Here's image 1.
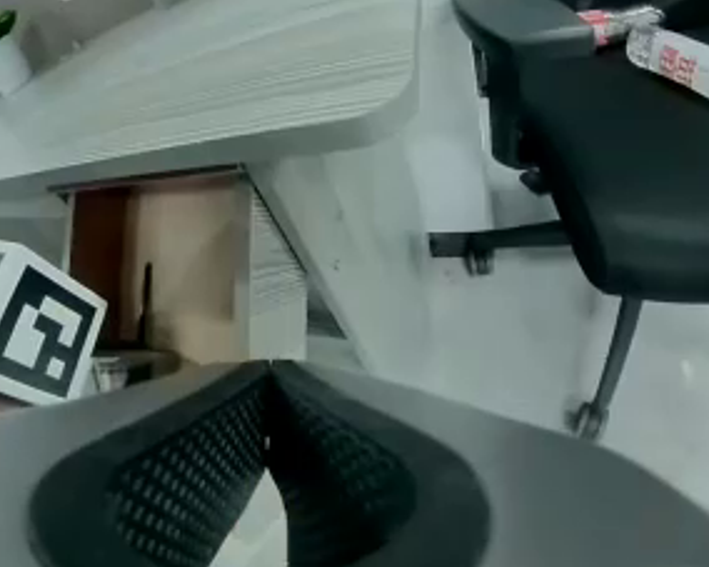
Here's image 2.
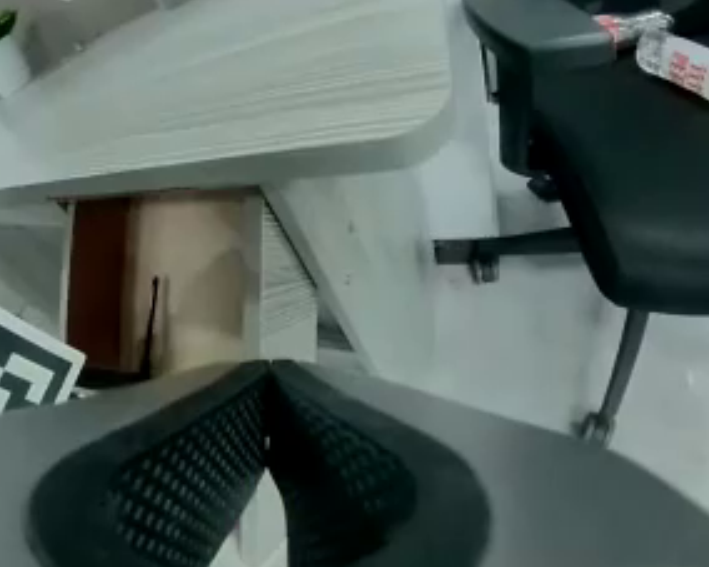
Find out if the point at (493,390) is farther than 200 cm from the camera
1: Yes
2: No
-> 2
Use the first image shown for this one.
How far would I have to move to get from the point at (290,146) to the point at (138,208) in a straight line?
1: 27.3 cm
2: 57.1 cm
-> 1
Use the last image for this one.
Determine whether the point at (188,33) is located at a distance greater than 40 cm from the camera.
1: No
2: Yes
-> 1
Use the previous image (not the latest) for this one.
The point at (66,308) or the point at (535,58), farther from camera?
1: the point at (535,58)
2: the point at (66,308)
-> 1
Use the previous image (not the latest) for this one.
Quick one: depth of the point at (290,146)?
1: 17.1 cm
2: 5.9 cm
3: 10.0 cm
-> 3
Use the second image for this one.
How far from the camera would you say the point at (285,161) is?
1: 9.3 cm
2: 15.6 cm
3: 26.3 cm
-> 1
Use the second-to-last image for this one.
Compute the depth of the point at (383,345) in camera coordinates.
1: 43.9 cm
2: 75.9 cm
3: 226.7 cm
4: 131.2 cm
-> 1
